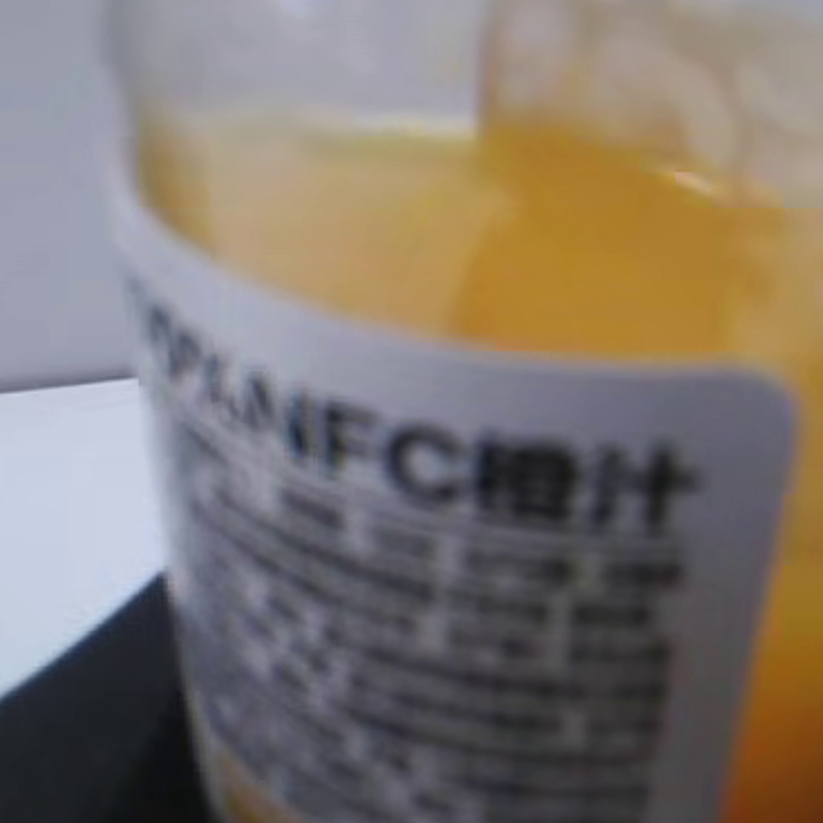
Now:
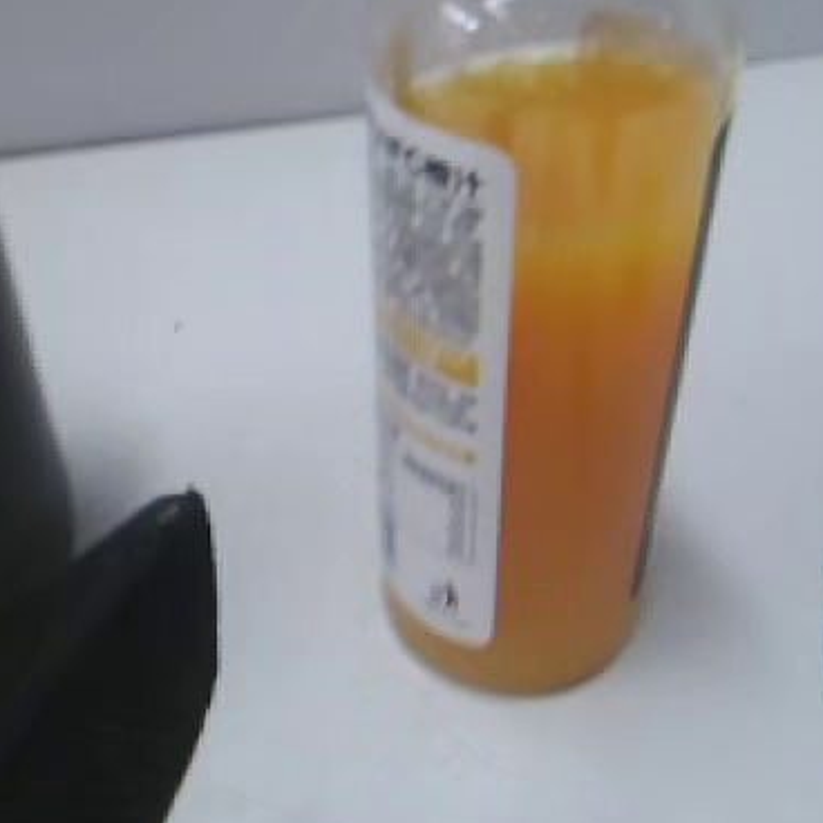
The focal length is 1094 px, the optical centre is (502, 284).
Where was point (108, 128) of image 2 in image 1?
[1, 374]
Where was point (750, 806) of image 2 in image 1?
out of view
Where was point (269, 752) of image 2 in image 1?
out of view
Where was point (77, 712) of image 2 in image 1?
on the gripper
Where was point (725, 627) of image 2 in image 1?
out of view
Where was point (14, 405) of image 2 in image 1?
out of view
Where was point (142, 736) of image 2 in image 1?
on the gripper
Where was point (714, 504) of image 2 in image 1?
out of view
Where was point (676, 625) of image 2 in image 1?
out of view
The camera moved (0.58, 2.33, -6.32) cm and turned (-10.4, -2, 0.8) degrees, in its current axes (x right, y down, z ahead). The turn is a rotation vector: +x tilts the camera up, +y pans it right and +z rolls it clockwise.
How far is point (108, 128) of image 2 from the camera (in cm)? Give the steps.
Same point in image 1: (1, 374)
Lens distortion: small
Corrected for the turn = (1, 374) rotated by (10.4, 2, -0.8) degrees = (46, 182)
Shift in x = 46 - 108 = -62 px
Pixels from centre = 46 - 502 = -456 px
Depth = (focal length * move right - pixels from centre * move ahead) / shift = (1094 * 0.58 - (-456) * (-6.32)) / (-62) = (634.52 - 2881.92) / (-62) = -2247.4 / (-62) = 36.2 cm
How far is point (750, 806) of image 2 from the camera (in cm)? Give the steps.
Same point in image 1: out of view, so can't triangulate
Estimated depth ≈ 19.3 cm
